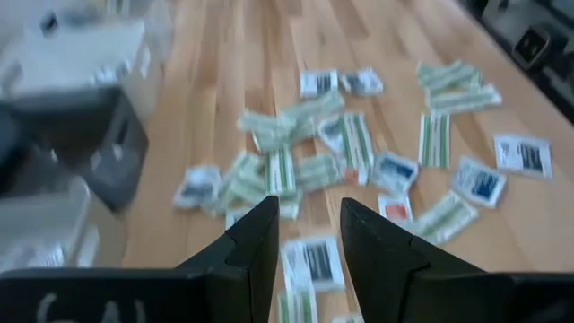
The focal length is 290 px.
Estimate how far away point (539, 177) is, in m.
0.314
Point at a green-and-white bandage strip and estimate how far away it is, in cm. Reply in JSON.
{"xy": [433, 142], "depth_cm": 35.3}
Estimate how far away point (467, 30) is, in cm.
48.2
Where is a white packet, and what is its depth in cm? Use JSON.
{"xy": [523, 152], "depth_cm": 33.3}
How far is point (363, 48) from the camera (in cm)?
47.5
